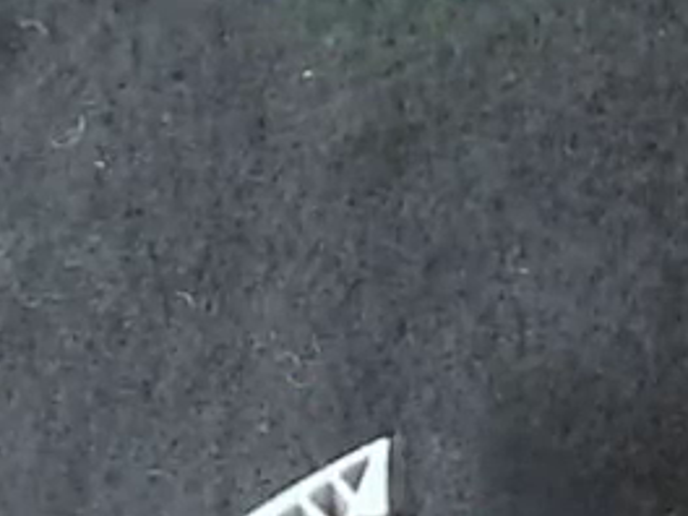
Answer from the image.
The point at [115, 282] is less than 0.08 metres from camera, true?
No.
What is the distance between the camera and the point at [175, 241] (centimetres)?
Around 15.3 centimetres.
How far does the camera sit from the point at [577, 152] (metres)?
That's 0.140 metres.
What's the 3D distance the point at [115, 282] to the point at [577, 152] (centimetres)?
Roughly 6.1 centimetres.
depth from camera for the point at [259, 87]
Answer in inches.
Roughly 6.0 inches from the viewpoint.
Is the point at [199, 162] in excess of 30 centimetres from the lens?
No.
